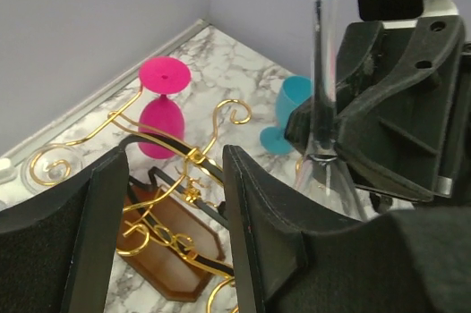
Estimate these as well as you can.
Question for the scene: gripper goes 230 millimeters ahead in its facing direction — is the rack near (170, 234) still beyond it? Return JSON. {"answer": false}
How far must I translate sideways so my jaws align with the rack near (170, 234)? (Unit: mm) Return JSON. Count right as positive. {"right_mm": -22}
